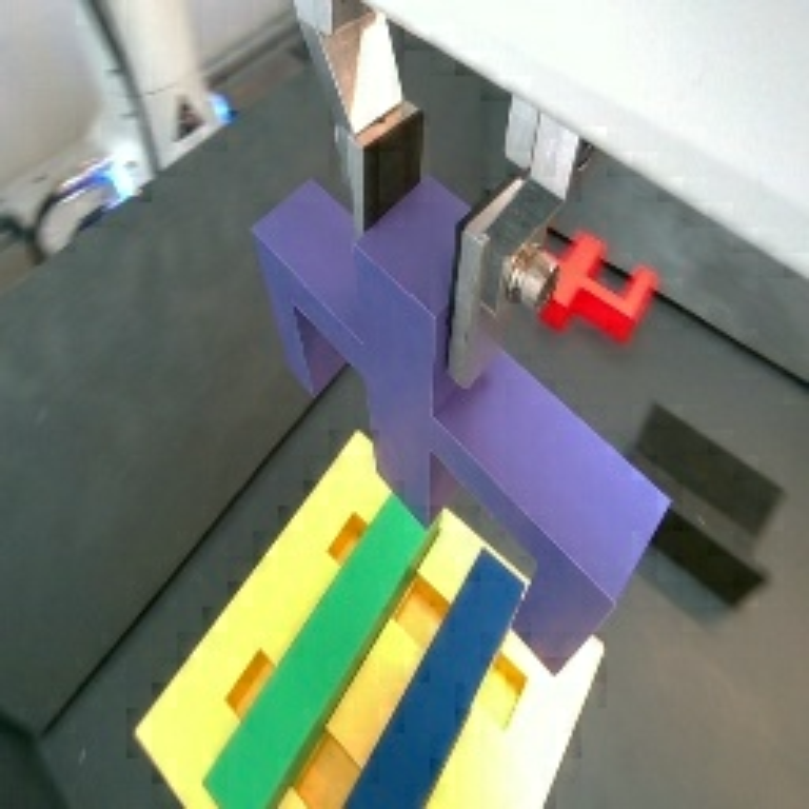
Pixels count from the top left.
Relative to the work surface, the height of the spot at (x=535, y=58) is 375 mm.
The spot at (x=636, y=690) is 0 mm above the work surface.
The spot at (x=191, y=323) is 95 mm above the work surface.
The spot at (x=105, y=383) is 102 mm above the work surface.
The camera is 410 mm above the work surface.
